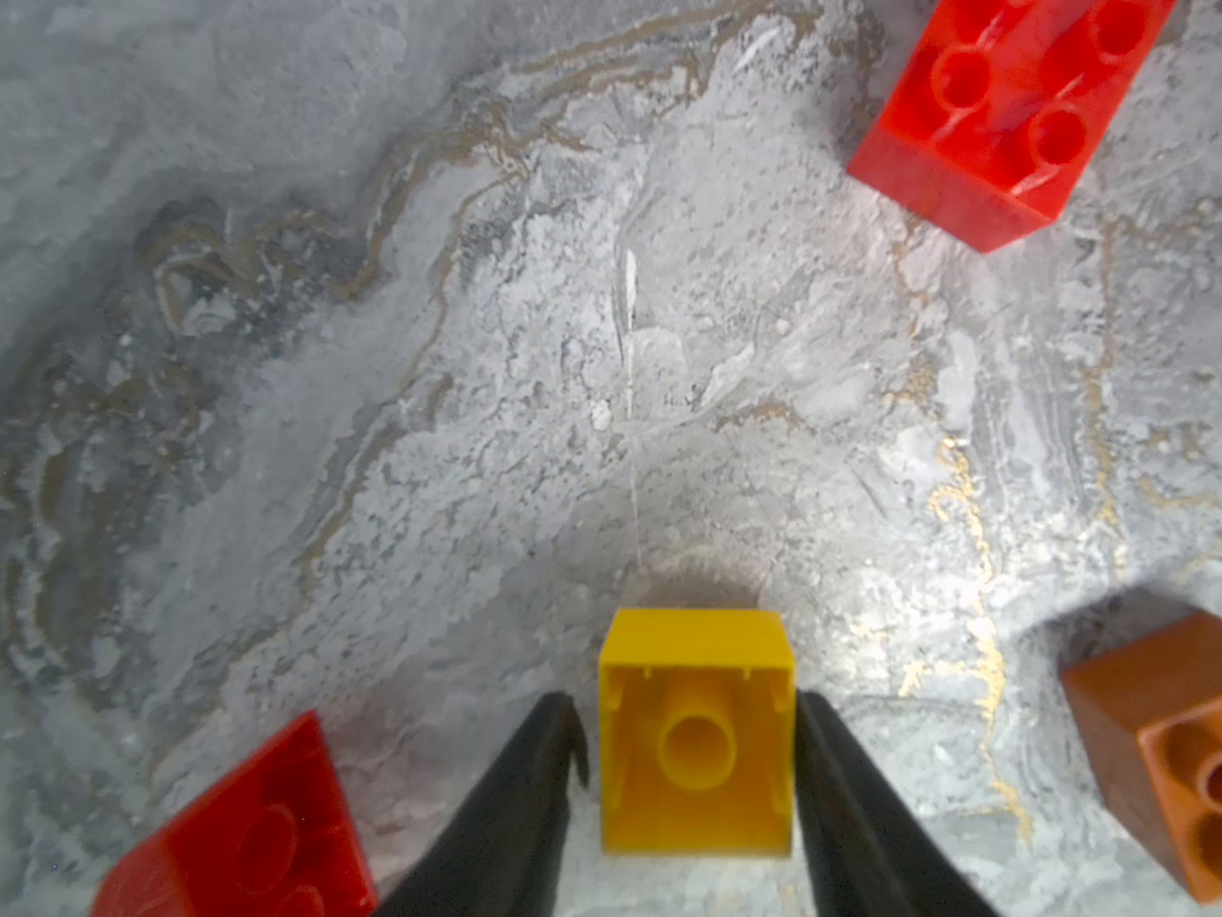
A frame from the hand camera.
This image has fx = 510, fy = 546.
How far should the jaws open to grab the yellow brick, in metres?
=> 0.031 metres
